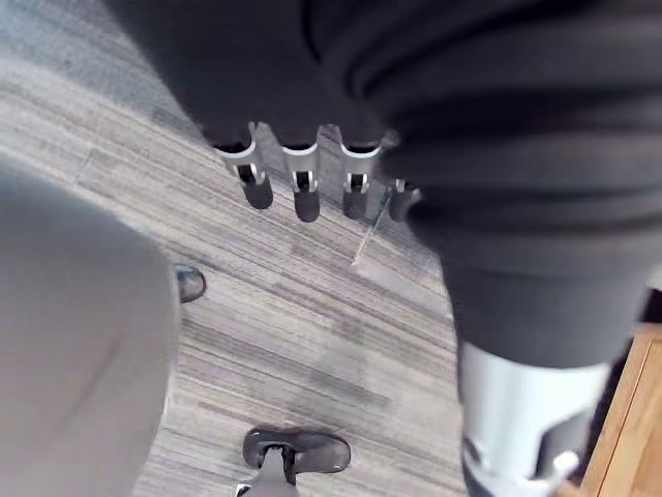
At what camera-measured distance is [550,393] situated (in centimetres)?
6.2

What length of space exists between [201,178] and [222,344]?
0.989ft

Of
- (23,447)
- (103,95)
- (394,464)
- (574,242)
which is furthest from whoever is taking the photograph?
(394,464)

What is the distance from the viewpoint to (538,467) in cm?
7.2

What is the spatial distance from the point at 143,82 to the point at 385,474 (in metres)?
0.895

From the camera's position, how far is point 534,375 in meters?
0.062

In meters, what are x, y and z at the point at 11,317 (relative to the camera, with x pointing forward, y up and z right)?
(0.071, -0.013, -0.075)

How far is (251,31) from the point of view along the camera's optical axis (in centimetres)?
5.9

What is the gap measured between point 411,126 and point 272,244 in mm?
555

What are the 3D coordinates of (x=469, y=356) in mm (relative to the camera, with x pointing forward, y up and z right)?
(68, -21, 28)

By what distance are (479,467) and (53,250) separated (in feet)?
0.406

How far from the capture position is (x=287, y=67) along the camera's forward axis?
6.6 centimetres

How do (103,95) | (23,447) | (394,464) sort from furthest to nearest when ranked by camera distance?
(394,464) → (103,95) → (23,447)

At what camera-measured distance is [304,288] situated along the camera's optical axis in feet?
2.013

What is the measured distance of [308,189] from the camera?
18.7 cm

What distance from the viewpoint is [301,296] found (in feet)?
2.010

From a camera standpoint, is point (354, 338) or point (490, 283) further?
point (354, 338)

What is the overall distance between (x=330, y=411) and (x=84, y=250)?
0.642 meters

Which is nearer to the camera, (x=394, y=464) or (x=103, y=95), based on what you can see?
(x=103, y=95)

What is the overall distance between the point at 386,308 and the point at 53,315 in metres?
0.619

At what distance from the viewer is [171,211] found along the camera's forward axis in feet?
1.771

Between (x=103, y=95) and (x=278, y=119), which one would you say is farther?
(x=103, y=95)

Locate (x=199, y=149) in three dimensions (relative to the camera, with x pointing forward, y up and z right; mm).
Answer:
(546, 190, -246)
